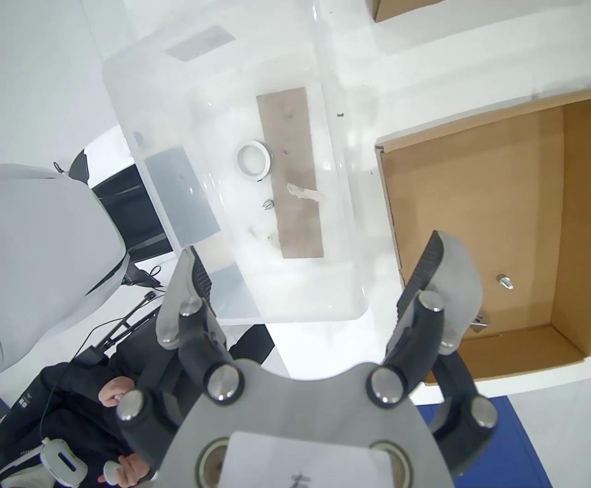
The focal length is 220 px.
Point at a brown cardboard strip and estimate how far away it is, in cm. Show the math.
Position in the image: (282, 111)
Opposite edges: (280, 91), (301, 257)
Apparent size = sqrt((301 - 280)^2 + (257 - 91)^2) = 167 px
Physical size ≈ 21.3 cm
Distance from the camera = focal length * physical size / apparent size = 220 * 21.3 / 167 = 28.1 cm
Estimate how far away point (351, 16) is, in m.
0.22
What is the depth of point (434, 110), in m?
0.24
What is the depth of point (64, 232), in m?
0.25
